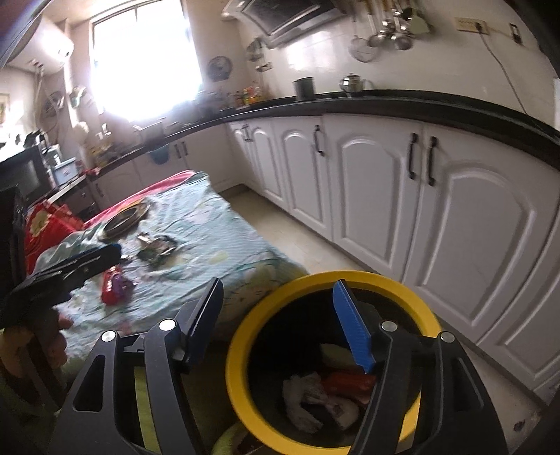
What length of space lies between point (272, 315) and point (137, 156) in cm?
172.4

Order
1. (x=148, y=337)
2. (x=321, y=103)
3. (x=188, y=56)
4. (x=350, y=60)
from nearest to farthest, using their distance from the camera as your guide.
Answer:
(x=148, y=337), (x=321, y=103), (x=350, y=60), (x=188, y=56)

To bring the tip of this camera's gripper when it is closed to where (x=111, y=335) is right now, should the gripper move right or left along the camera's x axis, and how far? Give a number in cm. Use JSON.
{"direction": "left", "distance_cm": 7.3}

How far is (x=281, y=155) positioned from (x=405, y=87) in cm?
77.8

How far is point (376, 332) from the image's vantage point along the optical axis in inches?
2.89

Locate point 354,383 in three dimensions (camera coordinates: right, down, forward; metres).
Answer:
(0.138, 0.278, 0.298)

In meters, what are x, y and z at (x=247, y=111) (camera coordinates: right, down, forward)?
(-0.208, -0.795, 1.278)

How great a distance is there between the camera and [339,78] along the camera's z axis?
1090 mm

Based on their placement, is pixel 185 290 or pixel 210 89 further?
pixel 210 89

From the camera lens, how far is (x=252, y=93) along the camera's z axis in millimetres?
1743

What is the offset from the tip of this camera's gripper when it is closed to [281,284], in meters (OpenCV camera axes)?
(0.004, 0.046, 0.188)

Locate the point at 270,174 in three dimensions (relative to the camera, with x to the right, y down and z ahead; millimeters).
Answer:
(-50, -348, 1330)

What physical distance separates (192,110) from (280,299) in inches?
88.72

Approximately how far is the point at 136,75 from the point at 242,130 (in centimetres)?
153.3

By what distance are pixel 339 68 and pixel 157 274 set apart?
4.734 feet

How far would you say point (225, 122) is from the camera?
162.0 centimetres

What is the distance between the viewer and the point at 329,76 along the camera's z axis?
3.763 feet

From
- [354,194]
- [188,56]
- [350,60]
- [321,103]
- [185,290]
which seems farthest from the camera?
[188,56]

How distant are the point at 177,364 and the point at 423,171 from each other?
60.2cm

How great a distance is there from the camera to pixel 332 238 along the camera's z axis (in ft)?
3.317

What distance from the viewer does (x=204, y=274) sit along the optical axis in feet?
0.984

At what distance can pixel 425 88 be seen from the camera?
2.220ft

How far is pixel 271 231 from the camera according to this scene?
1.380 m

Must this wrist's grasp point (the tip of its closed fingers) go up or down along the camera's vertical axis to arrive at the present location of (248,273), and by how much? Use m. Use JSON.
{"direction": "down", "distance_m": 0.024}

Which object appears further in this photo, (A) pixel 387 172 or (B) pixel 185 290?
(A) pixel 387 172

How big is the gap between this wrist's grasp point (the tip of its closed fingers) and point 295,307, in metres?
0.209

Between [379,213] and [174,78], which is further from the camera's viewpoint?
[174,78]
